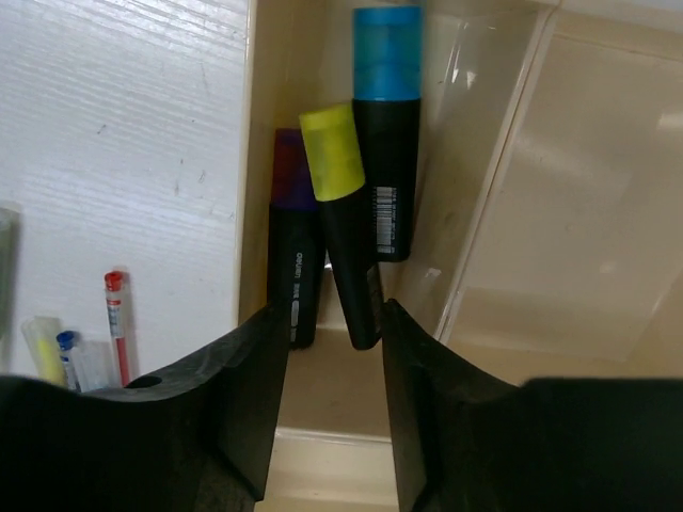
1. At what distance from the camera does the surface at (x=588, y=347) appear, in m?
0.248 m from the camera.
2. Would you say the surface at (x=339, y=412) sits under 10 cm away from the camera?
no
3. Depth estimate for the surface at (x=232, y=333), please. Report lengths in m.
Around 0.109 m.
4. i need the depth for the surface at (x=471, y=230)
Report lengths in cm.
13.4 cm from the camera.
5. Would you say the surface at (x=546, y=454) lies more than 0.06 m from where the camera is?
no
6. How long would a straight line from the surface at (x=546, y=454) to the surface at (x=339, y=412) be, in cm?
Close to 16.3 cm.
